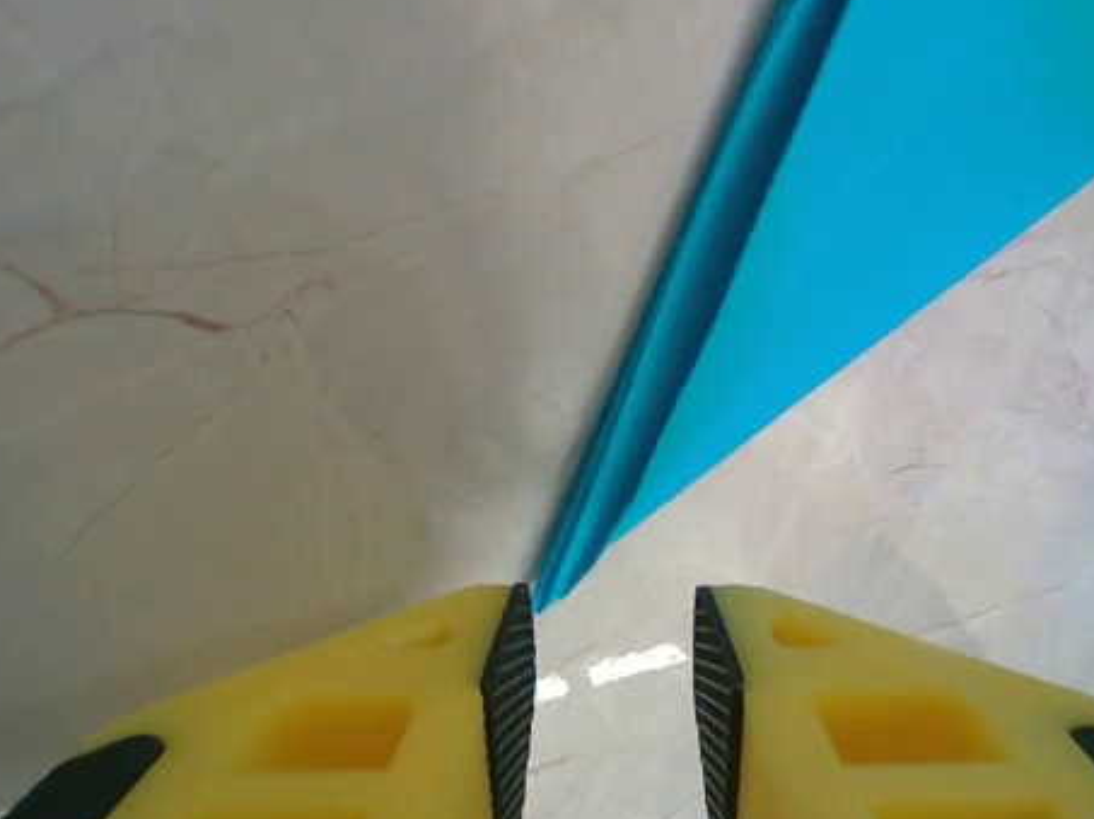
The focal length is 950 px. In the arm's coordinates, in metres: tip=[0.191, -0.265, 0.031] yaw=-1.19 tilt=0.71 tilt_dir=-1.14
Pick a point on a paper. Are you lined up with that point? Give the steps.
Paper: at (981, 102)
Going straight down, the gripper lands at: (512, 547)
Gap right in the picture ≈ 0.078 m
Gap up in the picture ≈ 0.038 m
Picture right, in the arm's axes = (cos(yaw), sin(yaw)) = (cos(-1.19), sin(-1.19)) = (0.372, -0.928)
Picture up, in the arm's axes = (-sin(yaw), cos(yaw)) = (0.928, 0.372)
Move = gap right × picture right + gap up × picture up = 0.078 × (0.372, -0.928) + 0.038 × (0.928, 0.372) = (0.064, -0.058) m
Goal = tip + move = (0.191, -0.265) + (0.064, -0.058) = (0.255, -0.323) m
Length of the move = √(0.064² + (-0.058)²) = 0.086 m
Lined up (within 0.02 m)? 0.086 ≥ 0.02, so no
